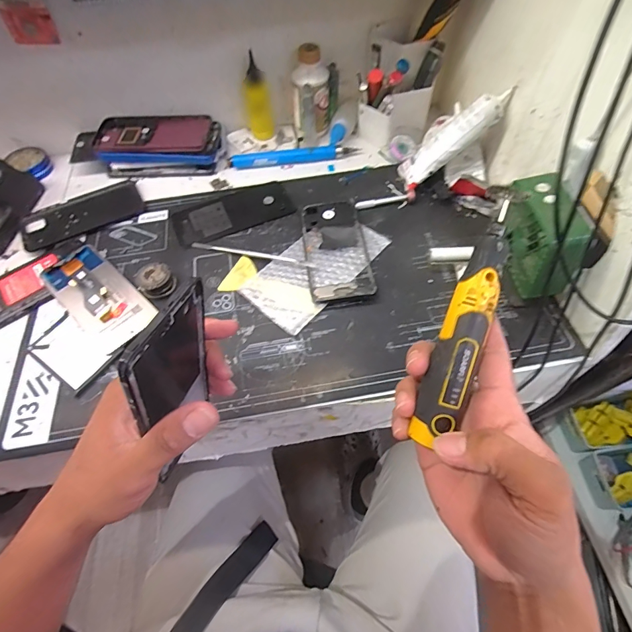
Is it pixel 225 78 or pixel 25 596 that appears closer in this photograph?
pixel 25 596

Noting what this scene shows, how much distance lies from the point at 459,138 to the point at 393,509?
501 millimetres

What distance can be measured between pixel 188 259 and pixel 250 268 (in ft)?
0.28

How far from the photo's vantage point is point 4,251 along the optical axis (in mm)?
504

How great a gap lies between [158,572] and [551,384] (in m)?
0.52

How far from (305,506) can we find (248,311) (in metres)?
0.82

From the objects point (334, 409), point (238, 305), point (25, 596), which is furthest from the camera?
point (238, 305)

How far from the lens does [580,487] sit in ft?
2.50

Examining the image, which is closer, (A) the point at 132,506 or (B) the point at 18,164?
(A) the point at 132,506

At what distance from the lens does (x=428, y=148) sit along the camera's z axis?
49.3 cm

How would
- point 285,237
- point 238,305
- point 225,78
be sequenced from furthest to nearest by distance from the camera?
point 225,78 → point 285,237 → point 238,305

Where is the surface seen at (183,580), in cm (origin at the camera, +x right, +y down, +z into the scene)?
(-15.7, 31.4, 45.2)

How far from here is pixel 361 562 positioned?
1.657ft

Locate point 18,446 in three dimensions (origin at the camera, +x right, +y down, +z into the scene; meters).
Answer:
(-0.286, 0.126, 0.365)

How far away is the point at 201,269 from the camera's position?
475 mm

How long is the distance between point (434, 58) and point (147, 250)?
463 millimetres

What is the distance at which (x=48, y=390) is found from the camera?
0.39m

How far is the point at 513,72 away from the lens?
1.453 feet

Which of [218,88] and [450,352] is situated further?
[218,88]

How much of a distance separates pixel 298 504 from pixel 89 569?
0.57 meters

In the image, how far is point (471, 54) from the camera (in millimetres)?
525

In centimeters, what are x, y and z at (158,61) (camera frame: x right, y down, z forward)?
(-22.9, -37.1, 55.3)

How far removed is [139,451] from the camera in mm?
218
